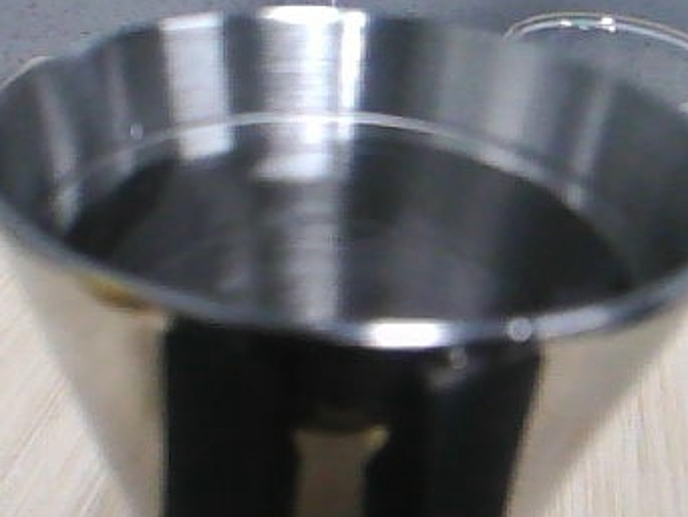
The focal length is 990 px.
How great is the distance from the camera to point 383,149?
11.2 cm

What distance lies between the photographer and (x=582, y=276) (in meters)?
0.100

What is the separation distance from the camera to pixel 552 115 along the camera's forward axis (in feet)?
0.332

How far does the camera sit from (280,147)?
11.2 centimetres

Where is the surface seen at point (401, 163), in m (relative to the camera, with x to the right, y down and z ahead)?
(0.006, -0.011, 0.112)

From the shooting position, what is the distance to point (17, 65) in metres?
0.364

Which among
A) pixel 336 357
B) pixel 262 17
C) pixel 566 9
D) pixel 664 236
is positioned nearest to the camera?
pixel 336 357

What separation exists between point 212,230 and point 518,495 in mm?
55

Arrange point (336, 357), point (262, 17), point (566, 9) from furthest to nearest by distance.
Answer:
point (566, 9) > point (262, 17) > point (336, 357)

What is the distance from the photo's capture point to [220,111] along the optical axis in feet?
0.357

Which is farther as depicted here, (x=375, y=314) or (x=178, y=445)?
(x=375, y=314)

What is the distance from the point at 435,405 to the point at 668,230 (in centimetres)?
4.4

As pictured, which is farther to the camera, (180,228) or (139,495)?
(180,228)

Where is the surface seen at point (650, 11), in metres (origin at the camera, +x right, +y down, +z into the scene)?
(0.145, -0.117, 0.479)

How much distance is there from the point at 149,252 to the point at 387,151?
2.9cm

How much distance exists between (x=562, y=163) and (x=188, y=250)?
40 millimetres

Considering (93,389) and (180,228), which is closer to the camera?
(93,389)

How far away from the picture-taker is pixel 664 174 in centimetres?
8.9

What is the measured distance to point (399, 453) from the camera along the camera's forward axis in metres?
0.054

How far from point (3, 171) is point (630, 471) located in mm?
165

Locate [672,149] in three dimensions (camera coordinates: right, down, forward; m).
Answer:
(0.029, -0.009, 0.088)

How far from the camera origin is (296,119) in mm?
112
